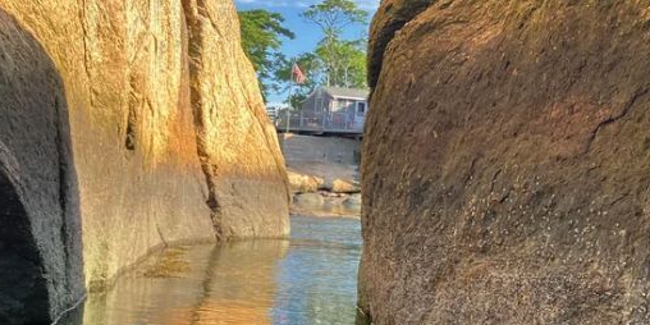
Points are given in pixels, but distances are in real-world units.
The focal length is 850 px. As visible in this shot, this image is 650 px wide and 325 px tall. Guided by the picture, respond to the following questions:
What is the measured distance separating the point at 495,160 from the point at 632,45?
114 cm

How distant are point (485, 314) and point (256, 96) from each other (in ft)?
69.2

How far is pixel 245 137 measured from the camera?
75.0 feet

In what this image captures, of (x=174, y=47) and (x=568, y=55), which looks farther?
(x=174, y=47)

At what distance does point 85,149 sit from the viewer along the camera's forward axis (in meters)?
9.18

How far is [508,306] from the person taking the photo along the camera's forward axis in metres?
4.42

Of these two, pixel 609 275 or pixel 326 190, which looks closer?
pixel 609 275

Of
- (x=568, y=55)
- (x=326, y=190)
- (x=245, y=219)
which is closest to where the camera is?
(x=568, y=55)

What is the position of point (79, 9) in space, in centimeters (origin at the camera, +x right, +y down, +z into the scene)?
(-274, -172, 931)

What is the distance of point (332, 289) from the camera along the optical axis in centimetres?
1131

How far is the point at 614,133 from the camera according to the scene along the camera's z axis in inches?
157

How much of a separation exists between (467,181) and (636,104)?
143 centimetres

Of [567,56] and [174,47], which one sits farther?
[174,47]

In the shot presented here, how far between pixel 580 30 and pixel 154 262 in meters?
9.92

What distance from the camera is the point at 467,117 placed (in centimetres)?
536

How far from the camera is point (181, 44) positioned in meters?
18.5

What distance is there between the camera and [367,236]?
7.80 m

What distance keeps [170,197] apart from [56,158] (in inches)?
356

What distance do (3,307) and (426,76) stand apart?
394 cm

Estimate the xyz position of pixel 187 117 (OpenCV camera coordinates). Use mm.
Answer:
(-3153, -1045, 19234)

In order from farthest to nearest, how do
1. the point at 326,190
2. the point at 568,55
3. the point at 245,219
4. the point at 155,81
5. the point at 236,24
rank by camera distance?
the point at 326,190 → the point at 236,24 → the point at 245,219 → the point at 155,81 → the point at 568,55

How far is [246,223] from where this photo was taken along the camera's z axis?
820 inches

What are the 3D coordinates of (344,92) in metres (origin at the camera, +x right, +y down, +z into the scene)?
(1.24, -4.65, 57.64)
